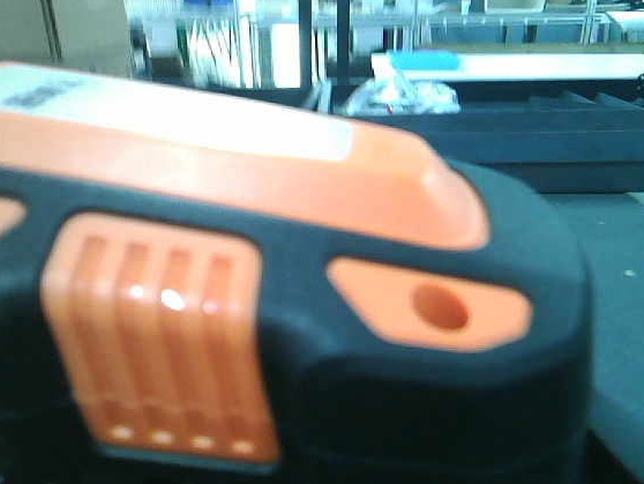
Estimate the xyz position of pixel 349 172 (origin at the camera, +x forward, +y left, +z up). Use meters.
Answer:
(0.073, -0.003, 0.009)

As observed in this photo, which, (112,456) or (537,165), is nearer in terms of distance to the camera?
(112,456)

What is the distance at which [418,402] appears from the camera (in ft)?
0.180

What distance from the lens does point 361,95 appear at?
1.512 meters

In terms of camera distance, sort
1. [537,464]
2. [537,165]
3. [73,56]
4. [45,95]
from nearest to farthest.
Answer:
[537,464]
[45,95]
[537,165]
[73,56]

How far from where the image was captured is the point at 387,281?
0.061 meters

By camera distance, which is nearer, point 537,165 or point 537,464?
point 537,464

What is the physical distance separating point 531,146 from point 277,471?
0.707m

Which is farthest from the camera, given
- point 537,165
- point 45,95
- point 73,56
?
point 73,56

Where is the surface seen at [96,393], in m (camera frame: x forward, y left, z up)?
(0.062, 0.024, -0.016)

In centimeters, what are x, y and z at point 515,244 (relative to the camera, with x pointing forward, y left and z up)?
(6.8, -2.3, 0.0)

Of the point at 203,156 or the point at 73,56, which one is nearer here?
the point at 203,156

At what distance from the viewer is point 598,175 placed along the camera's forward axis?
715 mm

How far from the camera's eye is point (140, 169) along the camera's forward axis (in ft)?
0.222

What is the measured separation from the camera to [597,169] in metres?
0.712

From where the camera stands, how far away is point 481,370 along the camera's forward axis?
2.12 inches

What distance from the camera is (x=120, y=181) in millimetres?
65

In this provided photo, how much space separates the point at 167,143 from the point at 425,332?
0.040m

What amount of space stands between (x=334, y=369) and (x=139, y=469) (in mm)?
29

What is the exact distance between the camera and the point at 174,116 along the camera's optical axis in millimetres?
84

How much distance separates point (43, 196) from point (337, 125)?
0.150 feet

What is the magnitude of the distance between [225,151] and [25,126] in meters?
0.026

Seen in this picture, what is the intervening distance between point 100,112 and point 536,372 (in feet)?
0.215
